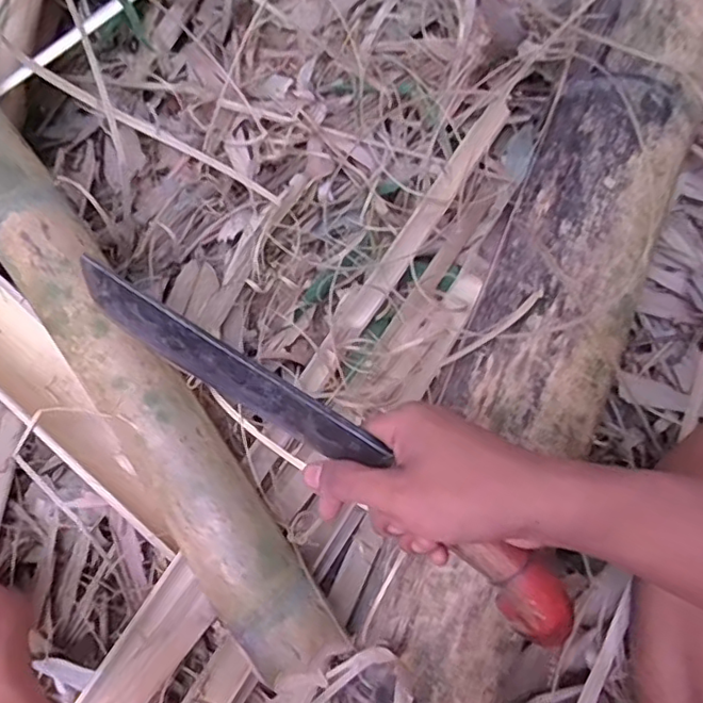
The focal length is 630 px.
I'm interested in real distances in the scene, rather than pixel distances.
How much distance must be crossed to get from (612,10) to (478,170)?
16.5cm

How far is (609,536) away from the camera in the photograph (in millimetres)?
294

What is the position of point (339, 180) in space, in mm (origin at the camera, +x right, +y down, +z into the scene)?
(-12, -162, 599)

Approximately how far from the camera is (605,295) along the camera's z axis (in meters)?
0.447

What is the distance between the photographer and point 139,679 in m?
0.453

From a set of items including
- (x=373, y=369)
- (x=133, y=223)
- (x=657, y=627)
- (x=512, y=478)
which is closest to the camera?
(x=512, y=478)

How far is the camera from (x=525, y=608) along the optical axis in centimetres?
34.4

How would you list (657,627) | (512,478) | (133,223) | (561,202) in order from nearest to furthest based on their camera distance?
(512,478) < (657,627) < (561,202) < (133,223)

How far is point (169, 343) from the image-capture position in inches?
14.77

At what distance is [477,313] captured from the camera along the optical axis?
0.480 metres

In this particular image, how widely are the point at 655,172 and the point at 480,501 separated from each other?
12.14 inches

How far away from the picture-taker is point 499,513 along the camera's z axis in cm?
29.6

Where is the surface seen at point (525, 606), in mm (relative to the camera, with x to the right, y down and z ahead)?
(95, 139, 344)

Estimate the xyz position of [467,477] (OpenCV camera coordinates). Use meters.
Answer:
(0.055, 0.061, 0.302)

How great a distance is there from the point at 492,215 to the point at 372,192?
128mm

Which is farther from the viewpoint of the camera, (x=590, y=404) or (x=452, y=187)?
(x=452, y=187)

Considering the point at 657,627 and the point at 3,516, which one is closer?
the point at 657,627

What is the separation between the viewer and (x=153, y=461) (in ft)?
1.414

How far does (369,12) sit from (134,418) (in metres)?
0.450

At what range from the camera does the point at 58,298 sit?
44.6cm

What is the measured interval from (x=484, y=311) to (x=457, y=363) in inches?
1.76

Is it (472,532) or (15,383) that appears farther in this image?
(15,383)

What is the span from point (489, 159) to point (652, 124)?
0.161 m
